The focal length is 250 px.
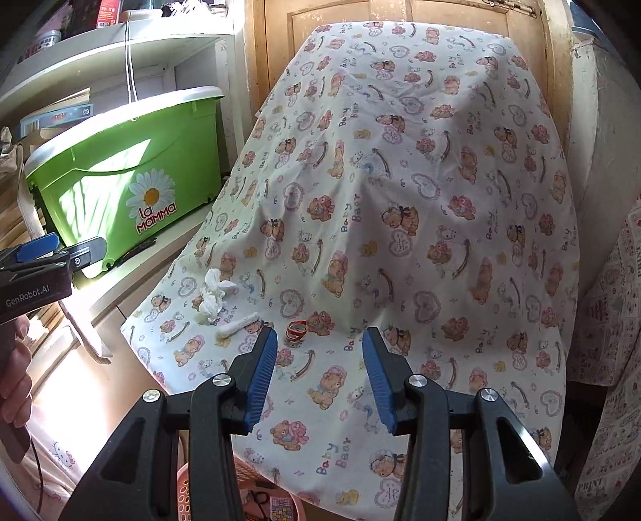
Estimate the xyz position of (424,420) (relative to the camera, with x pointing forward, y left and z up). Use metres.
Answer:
(0.057, -0.030, -0.044)

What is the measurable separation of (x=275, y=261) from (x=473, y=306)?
0.242 metres

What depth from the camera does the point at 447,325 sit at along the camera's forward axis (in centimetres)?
23.8

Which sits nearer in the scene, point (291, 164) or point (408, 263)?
point (408, 263)

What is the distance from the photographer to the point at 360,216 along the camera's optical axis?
9.49 inches

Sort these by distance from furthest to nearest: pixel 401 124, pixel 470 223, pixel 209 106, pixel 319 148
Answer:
pixel 209 106
pixel 319 148
pixel 401 124
pixel 470 223

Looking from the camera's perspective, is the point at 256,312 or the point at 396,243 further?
the point at 256,312

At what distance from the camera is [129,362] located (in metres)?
0.372

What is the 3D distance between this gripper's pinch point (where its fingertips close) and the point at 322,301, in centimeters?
15.0

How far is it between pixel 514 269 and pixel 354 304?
0.655 ft

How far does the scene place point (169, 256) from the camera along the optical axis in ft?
1.395

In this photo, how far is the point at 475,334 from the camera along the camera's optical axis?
0.234 m

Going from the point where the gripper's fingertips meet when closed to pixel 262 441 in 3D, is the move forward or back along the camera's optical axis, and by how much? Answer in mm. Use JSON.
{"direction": "forward", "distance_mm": 48}

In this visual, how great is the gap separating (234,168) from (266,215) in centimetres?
17.7

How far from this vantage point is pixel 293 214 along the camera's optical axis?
0.296 meters

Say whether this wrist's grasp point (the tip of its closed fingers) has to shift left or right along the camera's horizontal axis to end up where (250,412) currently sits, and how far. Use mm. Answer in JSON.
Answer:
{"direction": "left", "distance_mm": 24}

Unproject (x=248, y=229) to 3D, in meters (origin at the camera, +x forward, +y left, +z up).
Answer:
(0.318, 0.096, 0.055)

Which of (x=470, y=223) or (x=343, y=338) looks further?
(x=343, y=338)

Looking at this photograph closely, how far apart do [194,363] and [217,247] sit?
166 millimetres

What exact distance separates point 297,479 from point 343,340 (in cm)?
15.6

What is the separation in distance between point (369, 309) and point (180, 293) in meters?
0.270

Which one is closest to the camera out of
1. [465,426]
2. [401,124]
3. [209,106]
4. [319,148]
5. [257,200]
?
[465,426]

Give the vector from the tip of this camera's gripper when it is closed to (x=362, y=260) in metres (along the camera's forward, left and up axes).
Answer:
(0.120, -0.043, 0.046)

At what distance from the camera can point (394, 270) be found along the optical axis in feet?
0.838

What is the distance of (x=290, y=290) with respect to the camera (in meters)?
0.301

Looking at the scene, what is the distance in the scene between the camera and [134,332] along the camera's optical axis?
26.9 centimetres

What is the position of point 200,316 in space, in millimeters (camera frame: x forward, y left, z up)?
(296, 159, -62)
